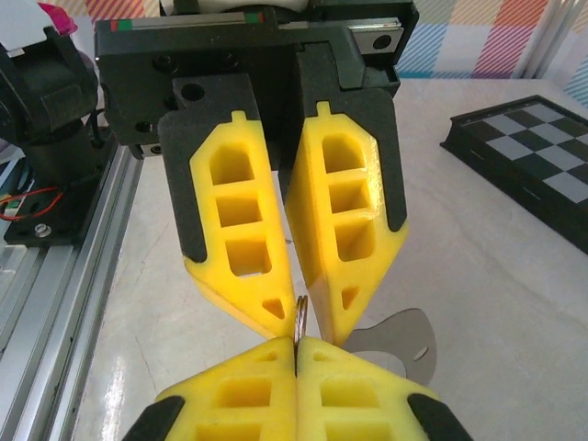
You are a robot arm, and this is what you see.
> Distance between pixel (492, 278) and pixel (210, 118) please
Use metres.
0.339 m
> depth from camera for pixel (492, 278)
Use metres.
Roughly 0.343 m from the viewpoint.
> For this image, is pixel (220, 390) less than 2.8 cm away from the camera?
No
